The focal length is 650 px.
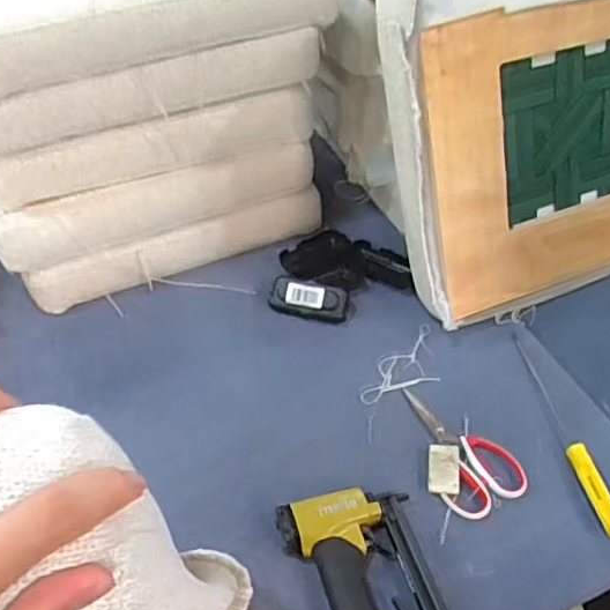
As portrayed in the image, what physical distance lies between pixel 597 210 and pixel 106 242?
689 mm

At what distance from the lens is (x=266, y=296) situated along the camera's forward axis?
3.055 ft

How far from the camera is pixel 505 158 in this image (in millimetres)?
831

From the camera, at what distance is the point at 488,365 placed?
0.87 m

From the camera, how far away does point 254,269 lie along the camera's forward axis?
97.9 cm

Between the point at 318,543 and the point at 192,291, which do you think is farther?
the point at 192,291

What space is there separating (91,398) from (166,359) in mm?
106

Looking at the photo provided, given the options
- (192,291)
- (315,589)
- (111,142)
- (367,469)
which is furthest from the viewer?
(192,291)

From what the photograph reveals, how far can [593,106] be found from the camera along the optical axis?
0.88 m

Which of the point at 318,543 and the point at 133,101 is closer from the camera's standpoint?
the point at 318,543

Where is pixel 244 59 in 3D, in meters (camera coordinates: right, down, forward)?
(-0.072, -0.296, 0.823)

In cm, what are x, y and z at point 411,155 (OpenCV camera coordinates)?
(12.8, -17.7, 78.3)

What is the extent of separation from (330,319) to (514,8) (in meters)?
0.44

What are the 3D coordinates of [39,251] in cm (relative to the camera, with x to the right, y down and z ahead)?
(-33.4, -6.6, 85.5)

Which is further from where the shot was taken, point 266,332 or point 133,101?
point 266,332

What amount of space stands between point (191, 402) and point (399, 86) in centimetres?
44.9

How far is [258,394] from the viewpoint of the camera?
81.0cm

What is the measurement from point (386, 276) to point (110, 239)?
392 mm

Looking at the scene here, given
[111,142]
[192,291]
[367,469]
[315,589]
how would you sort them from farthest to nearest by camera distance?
[192,291] → [111,142] → [367,469] → [315,589]

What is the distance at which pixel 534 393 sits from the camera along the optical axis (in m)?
0.83

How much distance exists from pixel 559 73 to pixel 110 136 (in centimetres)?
56.9

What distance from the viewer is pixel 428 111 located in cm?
76.2

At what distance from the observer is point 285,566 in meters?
0.66
